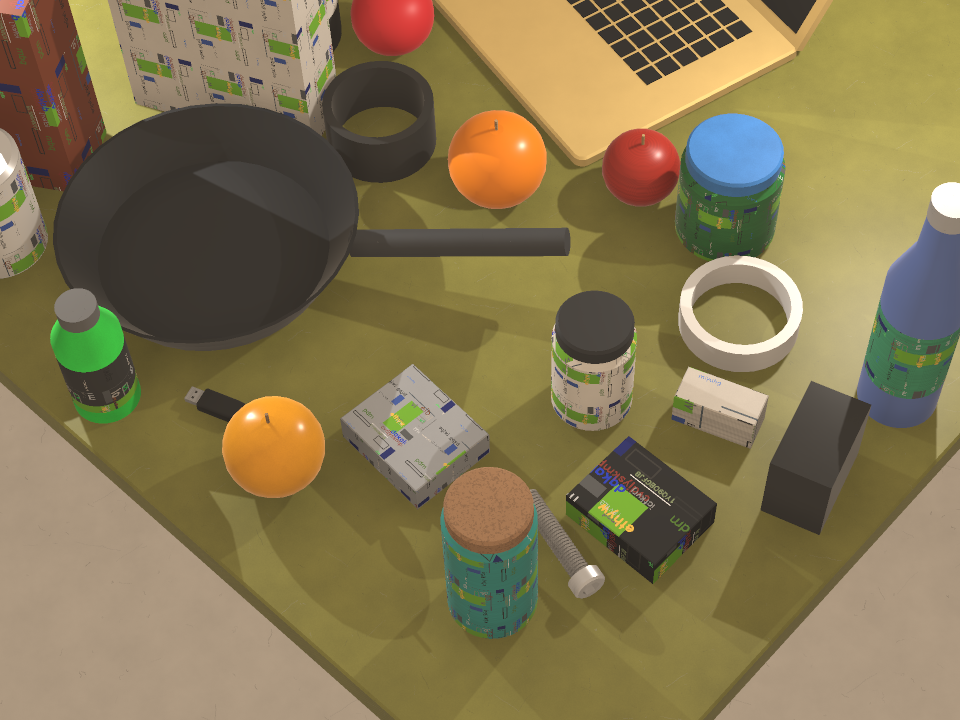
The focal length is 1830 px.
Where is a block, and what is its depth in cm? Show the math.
Position in the image: (815, 457)
Opposite edges: (784, 520), (844, 394)
Size in pixels = √((844 − 784)² + (520 − 394)²) = 140 px
True size ≈ 10.0 cm
Distance from the camera = focal length × true size / size in pixels = 1830 × 10.0 / 140 = 130.7 cm
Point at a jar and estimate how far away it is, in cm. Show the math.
Position in the image: (490, 552)
Opposite edges: (443, 553), (537, 553)
Size in pixels = 537 − 443 = 94 px
True size ≈ 6.2 cm
Distance from the camera = focal length × true size / size in pixels = 1830 × 6.2 / 94 = 120.7 cm
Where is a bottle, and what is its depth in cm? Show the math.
Position in the image: (94, 358)
Opposite edges: (60, 367), (126, 343)
Size in pixels = √((126 − 60)² + (367 − 343)²) = 70 px
True size ≈ 5.0 cm
Distance from the camera = focal length × true size / size in pixels = 1830 × 5.0 / 70 = 130.7 cm
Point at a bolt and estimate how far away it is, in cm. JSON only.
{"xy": [567, 552], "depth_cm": 129.2}
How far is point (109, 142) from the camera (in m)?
1.484
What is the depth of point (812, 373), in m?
1.395
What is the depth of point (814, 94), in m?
1.553
